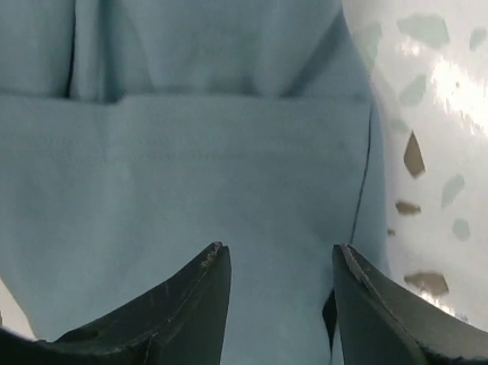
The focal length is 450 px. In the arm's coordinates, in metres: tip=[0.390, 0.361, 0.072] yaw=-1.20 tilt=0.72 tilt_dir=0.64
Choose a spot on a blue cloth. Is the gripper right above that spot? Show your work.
Blue cloth: at (144, 85)
Where the gripper would land: (300, 224)
Error right in the picture ≈ -0.070 m
Error up in the picture ≈ 0.057 m
Picture right, in the arm's axes = (cos(yaw), sin(yaw)) = (cos(-1.20), sin(-1.20)) = (0.362, -0.932)
Picture up, in the arm's axes = (-sin(yaw), cos(yaw)) = (0.932, 0.362)
Move = error right * picture right + error up * picture up = -0.070 * (0.362, -0.932) + 0.057 * (0.932, 0.362) = (0.028, 0.086) m
Goal = tip + move = (0.390, 0.361) + (0.028, 0.086) = (0.418, 0.447) m
Distance to move = sqrt(0.028^2 + 0.086^2) = 0.090 m
Lined up (within 0.02 m)? 0.090 >= 0.02, so no
